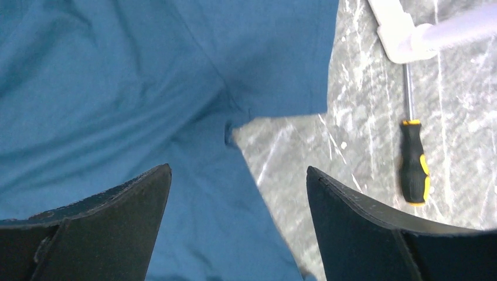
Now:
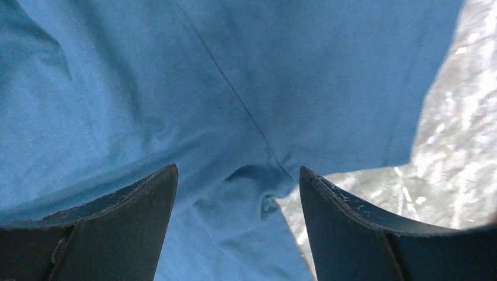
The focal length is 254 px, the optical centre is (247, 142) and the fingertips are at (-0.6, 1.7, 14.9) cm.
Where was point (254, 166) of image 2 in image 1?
[219, 107]
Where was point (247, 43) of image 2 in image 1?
[212, 26]
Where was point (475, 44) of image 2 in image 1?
[351, 31]
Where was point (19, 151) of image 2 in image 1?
[46, 100]
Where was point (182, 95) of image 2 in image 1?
[171, 58]
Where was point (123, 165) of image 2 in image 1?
[124, 112]
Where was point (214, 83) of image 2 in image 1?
[192, 49]
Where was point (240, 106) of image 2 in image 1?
[208, 63]
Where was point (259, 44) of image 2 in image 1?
[219, 27]
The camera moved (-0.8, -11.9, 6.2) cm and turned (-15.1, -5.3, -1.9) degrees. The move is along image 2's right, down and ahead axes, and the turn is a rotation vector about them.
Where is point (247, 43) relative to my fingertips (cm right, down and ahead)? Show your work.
Match in image 1: (212, 26)
Lens distortion: small
Without the rotation = (212, 26) rotated by (15.1, 5.3, 1.9) degrees = (237, -68)
Parallax in y = -68 - 43 = -111 px
Pixels from centre = -68 - 142 = -210 px
Depth = (focal length * move down - pixels from centre * move ahead) / parallax = (254 * (-11.9) - (-210) * 6.2) / (-111) = (-3022.6 - (-1302)) / (-111) = -1720.6 / (-111) = 15.5 cm
Right of the camera = (x - centre x) * depth / focal length = (247 - 247) * 15.5 / 254 = 0.0 cm
Down from the camera = (y - centre y) * depth / focal length = (43 - 142) * 15.5 / 254 = -6.0 cm
Offset = (right, down, depth) - fingertips = (0.0, -6.0, 15.5) - (-0.6, 1.7, 14.9) = (0.6, -7.7, 0.6) cm
Is that point where the fingertips would close? no
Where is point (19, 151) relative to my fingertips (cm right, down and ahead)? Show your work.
Match in image 1: (46, 100)
Lens distortion: small
Without the rotation = (46, 100) rotated by (15.1, 5.3, 1.9) degrees = (70, 25)
Parallax in y = 25 - 151 = -126 px
Pixels from centre = 25 - 142 = -117 px
Depth = (focal length * move down - pixels from centre * move ahead) / parallax = (254 * (-11.9) - (-117) * 6.2) / (-126) = (-3022.6 - (-725.4)) / (-126) = -2297.2 / (-126) = 18.2 cm
Right of the camera ~ -16.6 cm
Down from the camera ~ 0.7 cm
Offset = (right, down, depth) - fingertips = (-16.6, 0.7, 18.2) - (-0.6, 1.7, 14.9) = (-16.0, -1.0, 3.3) cm
Is that point where the fingertips would close? no
